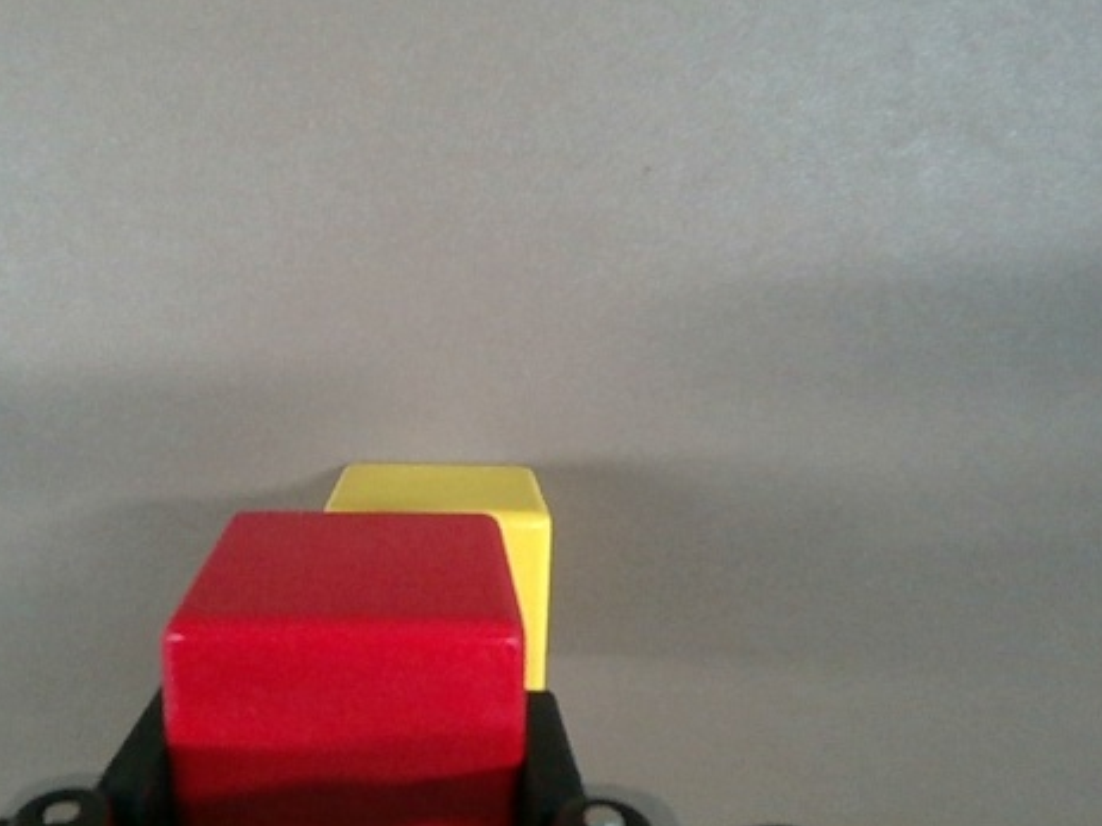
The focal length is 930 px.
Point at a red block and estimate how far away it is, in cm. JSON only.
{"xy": [341, 646], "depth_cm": 12.7}
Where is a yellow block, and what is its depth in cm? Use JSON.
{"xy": [505, 491], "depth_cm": 22.8}
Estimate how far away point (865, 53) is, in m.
0.227
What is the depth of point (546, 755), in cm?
13.4
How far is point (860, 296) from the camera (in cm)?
23.7
